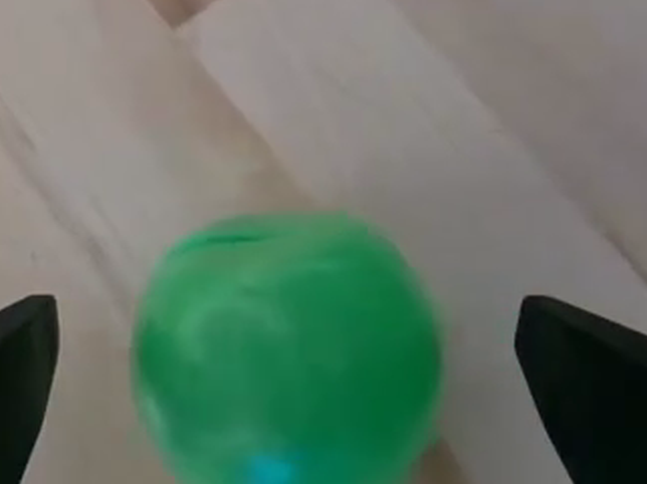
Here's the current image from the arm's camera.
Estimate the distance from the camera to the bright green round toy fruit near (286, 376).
0.089 meters
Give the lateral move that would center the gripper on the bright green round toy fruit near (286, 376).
left by 0.004 meters
